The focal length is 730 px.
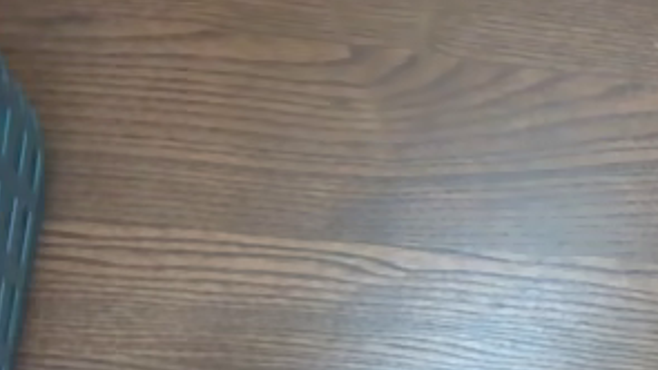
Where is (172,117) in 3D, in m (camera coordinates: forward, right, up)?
(0.436, -0.084, 0.037)

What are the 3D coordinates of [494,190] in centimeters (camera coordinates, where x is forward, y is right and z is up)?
(42.0, 9.7, -0.3)

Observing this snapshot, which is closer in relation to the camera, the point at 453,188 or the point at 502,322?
the point at 502,322

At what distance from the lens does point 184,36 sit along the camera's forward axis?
0.452 metres

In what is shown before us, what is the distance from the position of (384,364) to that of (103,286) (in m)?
0.153

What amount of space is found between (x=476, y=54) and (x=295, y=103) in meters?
0.114

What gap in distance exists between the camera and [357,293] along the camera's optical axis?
0.402 metres

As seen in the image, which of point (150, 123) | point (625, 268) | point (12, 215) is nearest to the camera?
point (12, 215)

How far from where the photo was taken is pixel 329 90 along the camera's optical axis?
17.36 inches

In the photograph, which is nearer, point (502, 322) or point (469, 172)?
point (502, 322)

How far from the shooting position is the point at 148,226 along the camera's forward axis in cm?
41.7

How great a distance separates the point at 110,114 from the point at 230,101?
65 mm

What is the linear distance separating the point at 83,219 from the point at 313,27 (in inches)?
6.64

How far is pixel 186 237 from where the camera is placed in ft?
1.358

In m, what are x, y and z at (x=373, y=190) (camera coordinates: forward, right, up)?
(0.421, 0.027, -0.003)

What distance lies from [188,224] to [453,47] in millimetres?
188

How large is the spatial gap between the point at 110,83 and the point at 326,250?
0.153 metres

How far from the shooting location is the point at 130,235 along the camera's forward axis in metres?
0.415

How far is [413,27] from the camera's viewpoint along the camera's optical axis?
454mm

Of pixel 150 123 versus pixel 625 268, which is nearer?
pixel 625 268

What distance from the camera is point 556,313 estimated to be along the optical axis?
15.56 inches

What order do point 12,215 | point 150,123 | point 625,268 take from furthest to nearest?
point 150,123
point 625,268
point 12,215

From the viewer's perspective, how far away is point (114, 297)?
0.405 meters
